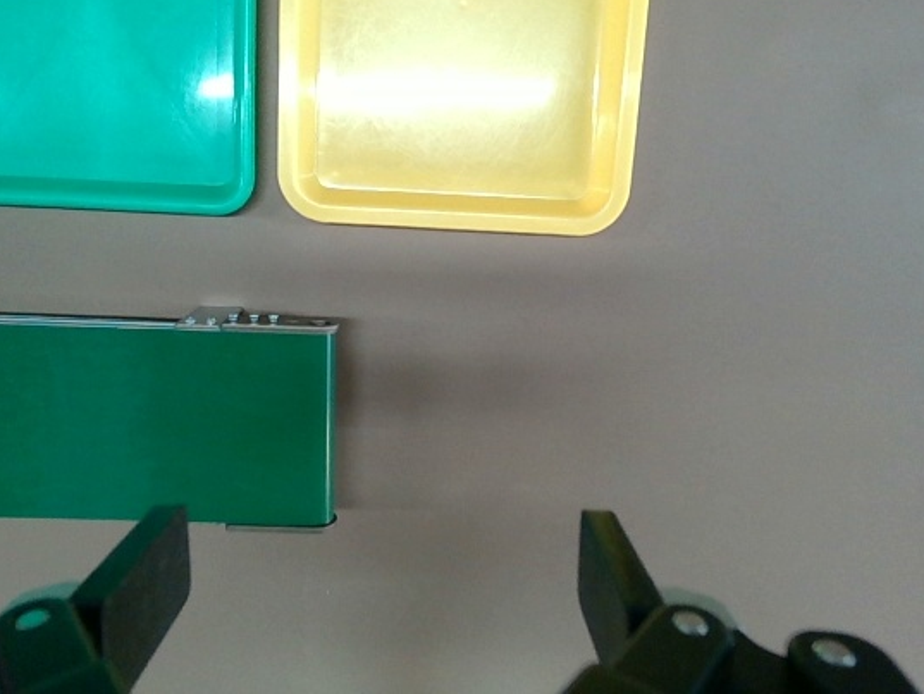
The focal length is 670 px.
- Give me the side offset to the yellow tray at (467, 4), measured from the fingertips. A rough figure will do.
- 0.04 m to the right to line up with the yellow tray at (467, 4).
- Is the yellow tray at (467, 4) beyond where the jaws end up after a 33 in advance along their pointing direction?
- No
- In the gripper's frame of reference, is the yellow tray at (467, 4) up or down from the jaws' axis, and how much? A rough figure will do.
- The up/down offset of the yellow tray at (467, 4) from the tool axis, in the gripper's frame, is 0.23 m up.
